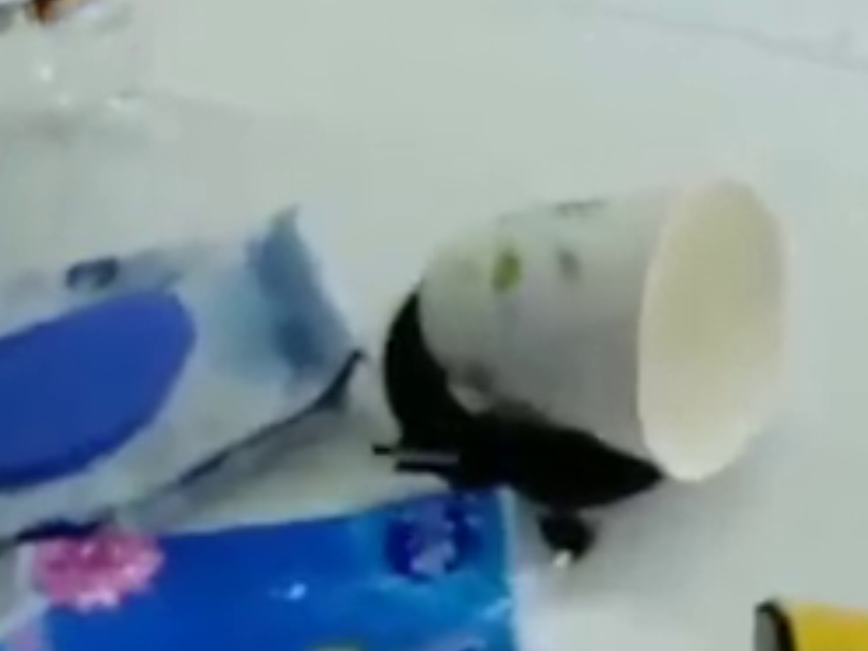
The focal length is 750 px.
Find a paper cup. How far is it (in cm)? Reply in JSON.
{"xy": [617, 320], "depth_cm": 14.3}
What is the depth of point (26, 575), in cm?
17.3
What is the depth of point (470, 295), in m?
0.18
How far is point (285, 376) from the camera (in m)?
0.21
